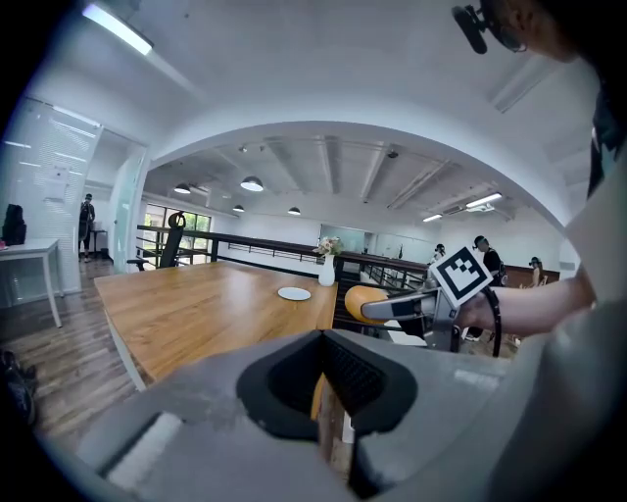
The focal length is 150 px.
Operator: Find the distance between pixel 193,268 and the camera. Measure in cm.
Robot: 78.4
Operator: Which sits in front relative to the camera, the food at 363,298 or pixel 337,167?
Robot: food at 363,298
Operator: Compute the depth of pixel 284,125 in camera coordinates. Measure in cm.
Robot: 117.5
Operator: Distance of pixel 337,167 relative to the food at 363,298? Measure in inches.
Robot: 185.7
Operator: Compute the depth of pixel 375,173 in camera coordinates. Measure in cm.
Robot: 375.0
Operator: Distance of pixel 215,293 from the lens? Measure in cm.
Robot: 53.2
